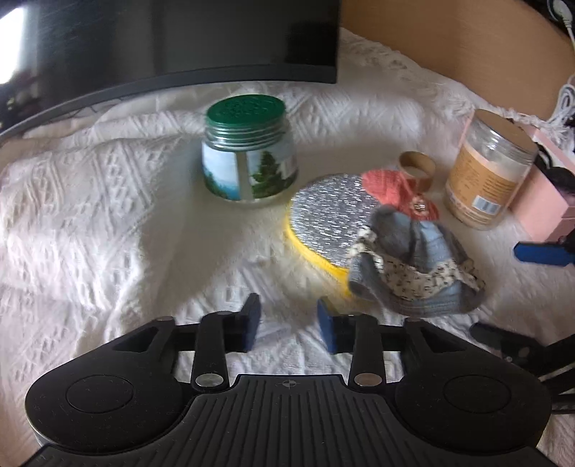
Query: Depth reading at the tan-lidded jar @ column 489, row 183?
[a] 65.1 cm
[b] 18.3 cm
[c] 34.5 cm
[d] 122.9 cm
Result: b
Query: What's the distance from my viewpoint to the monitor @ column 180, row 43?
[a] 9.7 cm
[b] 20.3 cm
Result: b
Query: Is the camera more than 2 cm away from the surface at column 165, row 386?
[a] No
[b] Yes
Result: b
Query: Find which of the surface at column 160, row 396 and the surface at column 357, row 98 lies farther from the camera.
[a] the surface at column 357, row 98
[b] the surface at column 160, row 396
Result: a
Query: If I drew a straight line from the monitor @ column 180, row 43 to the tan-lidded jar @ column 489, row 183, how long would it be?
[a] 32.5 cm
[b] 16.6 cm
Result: a
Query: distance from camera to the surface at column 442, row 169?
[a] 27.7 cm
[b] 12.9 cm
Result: a
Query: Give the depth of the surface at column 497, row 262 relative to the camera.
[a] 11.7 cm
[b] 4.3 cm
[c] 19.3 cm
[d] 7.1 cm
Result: c
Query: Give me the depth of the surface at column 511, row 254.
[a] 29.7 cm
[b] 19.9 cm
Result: b
